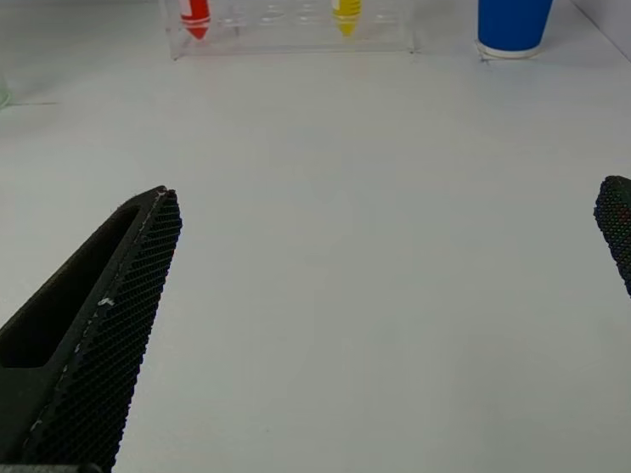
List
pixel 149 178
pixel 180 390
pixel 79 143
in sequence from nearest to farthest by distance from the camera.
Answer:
pixel 180 390 → pixel 149 178 → pixel 79 143

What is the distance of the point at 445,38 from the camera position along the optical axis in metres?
0.544

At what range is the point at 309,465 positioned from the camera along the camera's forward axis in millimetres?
220

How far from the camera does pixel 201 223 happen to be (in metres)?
0.341

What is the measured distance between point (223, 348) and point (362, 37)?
1.231 ft

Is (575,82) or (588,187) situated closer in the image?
(588,187)

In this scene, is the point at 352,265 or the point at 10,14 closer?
the point at 352,265

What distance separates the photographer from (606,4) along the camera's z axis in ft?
1.720

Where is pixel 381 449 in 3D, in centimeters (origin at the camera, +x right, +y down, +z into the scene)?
(2.7, 8.5, 22.3)

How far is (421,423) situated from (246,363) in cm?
8.3

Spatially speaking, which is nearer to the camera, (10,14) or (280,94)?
(280,94)

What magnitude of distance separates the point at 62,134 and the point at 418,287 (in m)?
0.307

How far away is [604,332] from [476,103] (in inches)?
9.33

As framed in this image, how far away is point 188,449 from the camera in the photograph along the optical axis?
229mm

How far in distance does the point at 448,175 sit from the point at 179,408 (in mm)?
222

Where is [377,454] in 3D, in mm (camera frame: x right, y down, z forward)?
(25, 87, 221)

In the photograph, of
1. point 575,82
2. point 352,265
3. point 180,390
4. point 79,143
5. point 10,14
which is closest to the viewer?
point 180,390

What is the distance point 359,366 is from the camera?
0.254 meters

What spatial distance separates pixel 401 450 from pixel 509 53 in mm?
400

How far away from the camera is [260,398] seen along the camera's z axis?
24.5 cm

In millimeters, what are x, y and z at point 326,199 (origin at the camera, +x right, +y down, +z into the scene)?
(7, -23, 352)

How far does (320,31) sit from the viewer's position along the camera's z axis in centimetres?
54.2

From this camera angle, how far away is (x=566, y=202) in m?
0.334
